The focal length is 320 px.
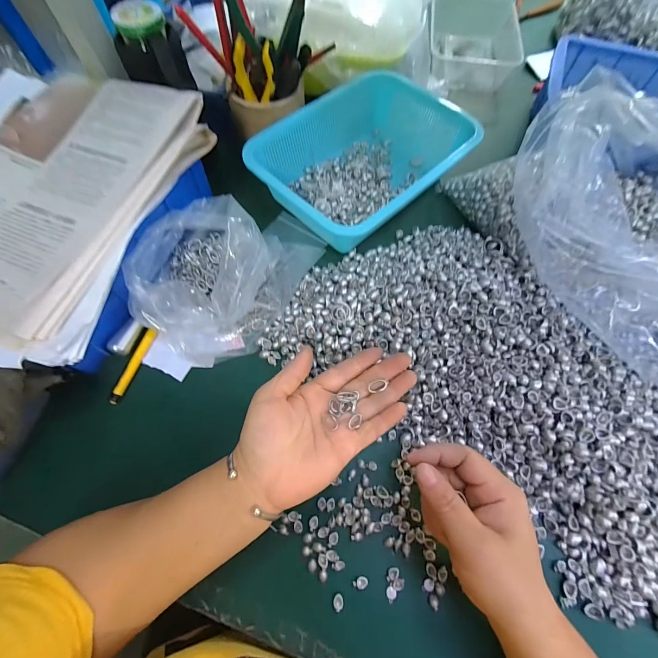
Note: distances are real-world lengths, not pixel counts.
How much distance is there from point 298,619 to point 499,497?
18.9 centimetres

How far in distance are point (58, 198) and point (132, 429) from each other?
22.9 cm

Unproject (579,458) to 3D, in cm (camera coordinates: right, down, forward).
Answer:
(22.3, 11.5, 28.6)

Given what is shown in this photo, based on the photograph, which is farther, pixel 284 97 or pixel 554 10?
pixel 554 10

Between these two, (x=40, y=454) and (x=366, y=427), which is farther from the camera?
(x=40, y=454)

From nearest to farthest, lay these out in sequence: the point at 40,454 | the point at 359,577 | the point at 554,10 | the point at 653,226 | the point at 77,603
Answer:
the point at 77,603 < the point at 359,577 < the point at 40,454 < the point at 653,226 < the point at 554,10

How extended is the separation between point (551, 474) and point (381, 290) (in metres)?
0.23

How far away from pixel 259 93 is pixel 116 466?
45.5 centimetres

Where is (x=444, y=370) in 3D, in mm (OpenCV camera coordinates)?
(113, 41, 314)

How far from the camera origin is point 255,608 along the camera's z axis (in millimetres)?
262

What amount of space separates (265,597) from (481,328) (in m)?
0.30

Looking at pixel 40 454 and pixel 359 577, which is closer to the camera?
pixel 359 577

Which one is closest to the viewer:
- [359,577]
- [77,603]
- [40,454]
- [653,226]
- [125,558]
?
[77,603]

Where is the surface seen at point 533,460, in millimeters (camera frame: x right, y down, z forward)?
(185, 119, 290)

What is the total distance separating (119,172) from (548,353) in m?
0.44

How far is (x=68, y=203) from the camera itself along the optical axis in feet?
0.95

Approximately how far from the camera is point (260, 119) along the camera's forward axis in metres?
0.40

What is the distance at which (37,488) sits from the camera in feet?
0.99

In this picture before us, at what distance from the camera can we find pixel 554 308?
0.33 meters

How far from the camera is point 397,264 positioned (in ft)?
1.22

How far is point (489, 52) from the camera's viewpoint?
2.012ft

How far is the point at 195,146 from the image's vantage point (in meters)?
0.34

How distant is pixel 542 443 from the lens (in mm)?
291
